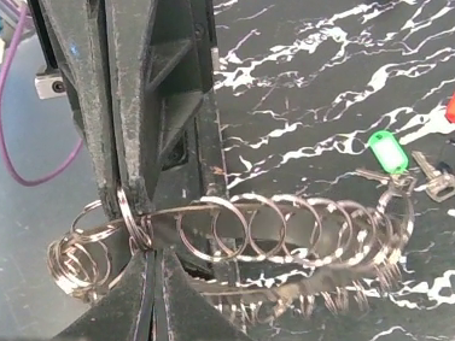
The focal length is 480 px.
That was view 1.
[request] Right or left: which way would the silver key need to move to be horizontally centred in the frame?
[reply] Left
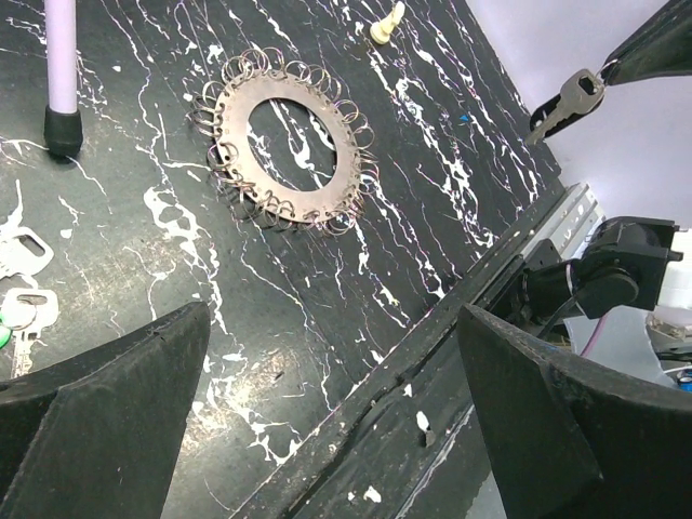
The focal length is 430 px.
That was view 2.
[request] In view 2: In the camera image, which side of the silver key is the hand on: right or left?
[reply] Right
